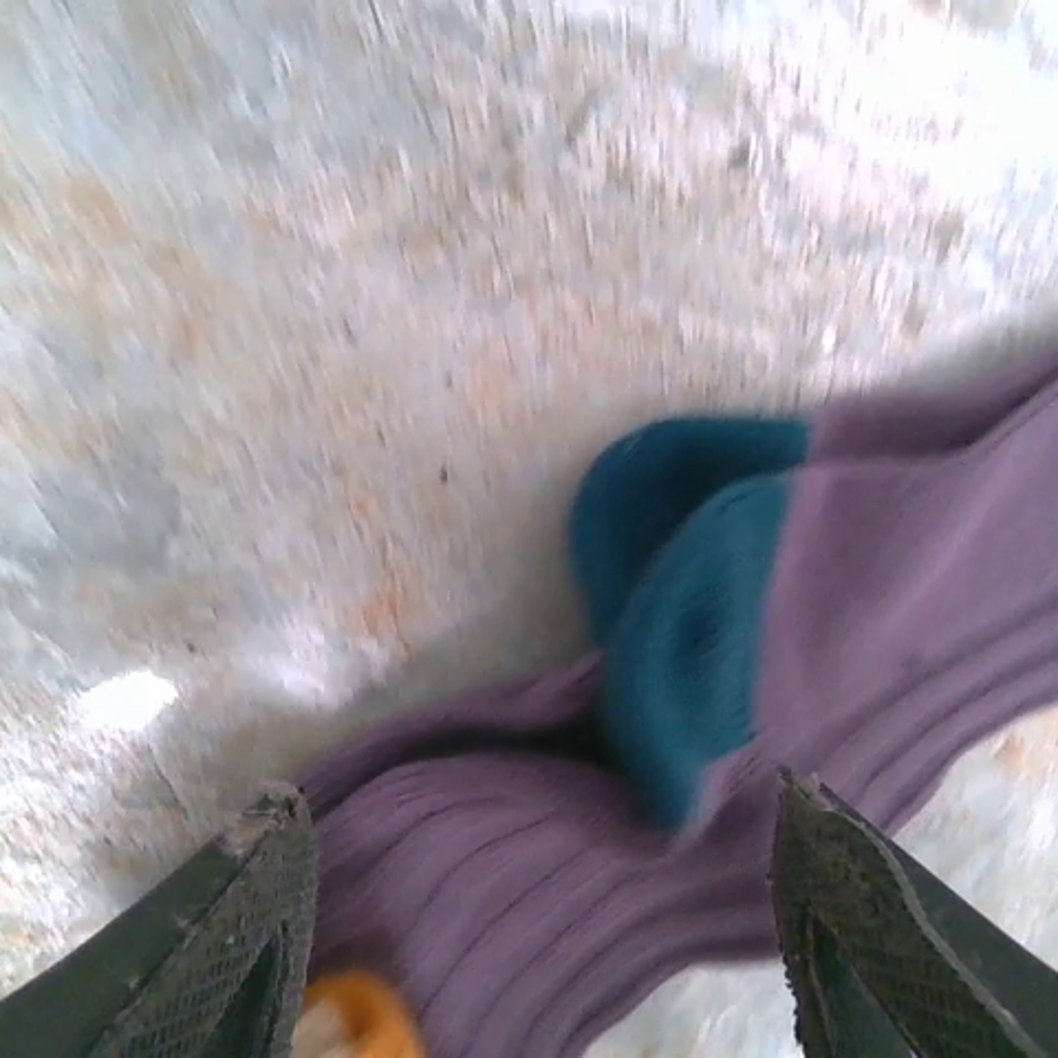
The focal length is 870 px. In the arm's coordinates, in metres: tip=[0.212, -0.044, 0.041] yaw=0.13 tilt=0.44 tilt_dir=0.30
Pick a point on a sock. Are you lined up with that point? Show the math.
Sock: pixel (508, 880)
Spot straight below the gripper: (439, 670)
Gap right in the picture ≈ 0.006 m
Gap up in the picture ≈ -0.037 m
Picture right, in the arm's axes = (cos(yaw), sin(yaw)) = (cos(0.13), sin(0.13)) = (0.992, 0.130)
Picture up, in the arm's axes = (-sin(yaw), cos(yaw)) = (-0.130, 0.992)
Move = gap right × picture right + gap up × picture up = 0.006 × (0.992, 0.130) + (-0.037) × (-0.130, 0.992) = (0.011, -0.036) m
Goal = tip + move = (0.212, -0.044) + (0.011, -0.036) = (0.223, -0.080) m
Length of the move = √(0.011² + (-0.036)²) = 0.038 m
Lined up (within 0.02 m)? 0.038 ≥ 0.02, so no
